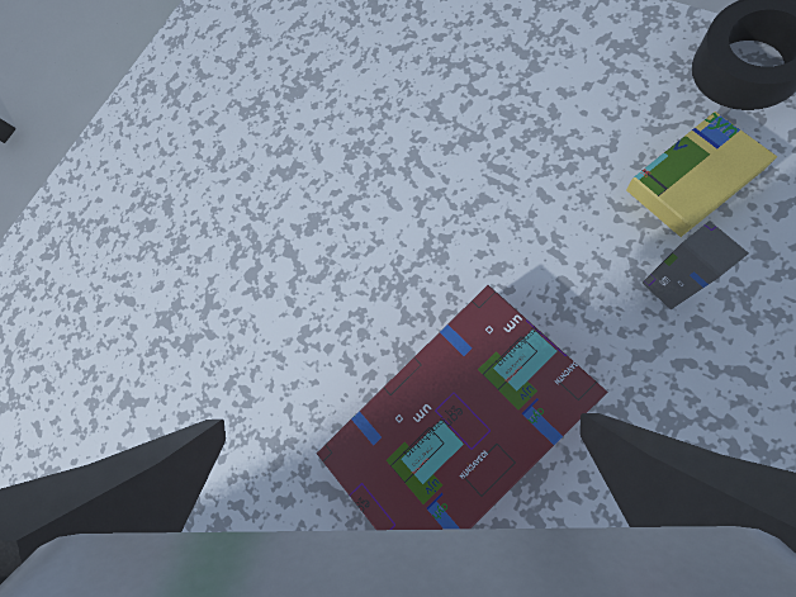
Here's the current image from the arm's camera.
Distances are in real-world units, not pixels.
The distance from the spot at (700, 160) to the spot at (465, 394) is 15.4 centimeters.
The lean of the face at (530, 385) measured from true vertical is 90 deg.
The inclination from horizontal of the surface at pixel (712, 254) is 0 deg.
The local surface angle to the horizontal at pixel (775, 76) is 2 deg.
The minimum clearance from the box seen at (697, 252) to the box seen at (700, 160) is 1.6 centimeters.
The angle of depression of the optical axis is 71 deg.
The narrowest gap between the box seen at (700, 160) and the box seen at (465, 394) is 8.3 centimeters.
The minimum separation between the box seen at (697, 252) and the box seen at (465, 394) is 5.3 centimeters.
